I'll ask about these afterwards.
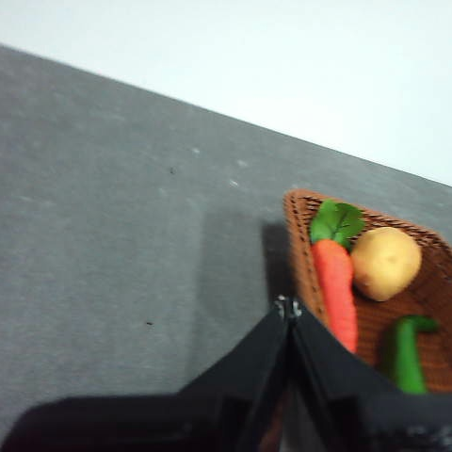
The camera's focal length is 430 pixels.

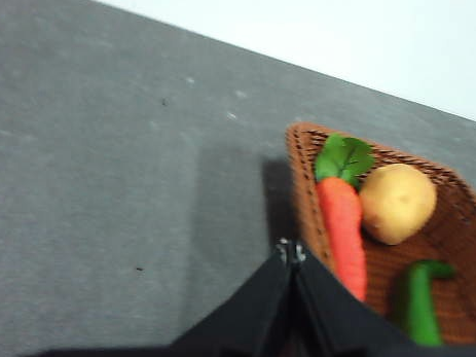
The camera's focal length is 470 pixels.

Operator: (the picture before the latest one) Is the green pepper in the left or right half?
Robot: right
